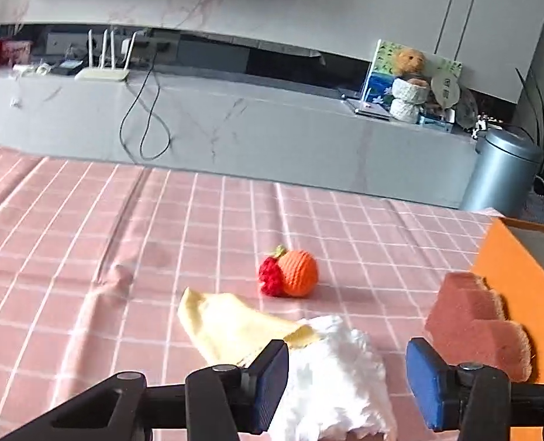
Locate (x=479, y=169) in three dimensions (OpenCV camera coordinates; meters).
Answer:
(0.781, -0.206, 1.519)

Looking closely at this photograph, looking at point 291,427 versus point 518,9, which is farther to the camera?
point 518,9

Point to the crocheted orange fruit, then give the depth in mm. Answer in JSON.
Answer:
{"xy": [292, 270], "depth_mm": 374}

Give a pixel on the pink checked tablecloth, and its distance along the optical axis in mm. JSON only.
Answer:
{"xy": [56, 252], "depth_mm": 392}

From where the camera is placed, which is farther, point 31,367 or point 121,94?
point 121,94

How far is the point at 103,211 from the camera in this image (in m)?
0.470

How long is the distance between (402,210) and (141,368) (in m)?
0.440

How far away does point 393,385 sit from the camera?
0.311m

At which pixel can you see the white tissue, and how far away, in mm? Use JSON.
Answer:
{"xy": [335, 393], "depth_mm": 264}

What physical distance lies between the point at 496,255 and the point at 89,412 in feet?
1.107

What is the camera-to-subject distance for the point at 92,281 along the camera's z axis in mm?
362

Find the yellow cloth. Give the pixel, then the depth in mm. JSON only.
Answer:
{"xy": [225, 326], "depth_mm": 320}

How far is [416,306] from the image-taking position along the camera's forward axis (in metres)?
0.405

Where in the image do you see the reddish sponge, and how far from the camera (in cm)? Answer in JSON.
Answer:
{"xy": [471, 329], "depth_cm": 28.7}

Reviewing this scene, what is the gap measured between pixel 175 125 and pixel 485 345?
141.8cm

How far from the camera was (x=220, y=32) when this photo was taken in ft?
5.295

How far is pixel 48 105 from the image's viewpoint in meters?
1.449

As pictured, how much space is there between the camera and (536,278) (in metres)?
0.273

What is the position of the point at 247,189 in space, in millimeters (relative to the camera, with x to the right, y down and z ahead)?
(-33, -41, 581)

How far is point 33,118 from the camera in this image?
146.5cm

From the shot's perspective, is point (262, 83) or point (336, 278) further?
point (262, 83)

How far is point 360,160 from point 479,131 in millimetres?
492
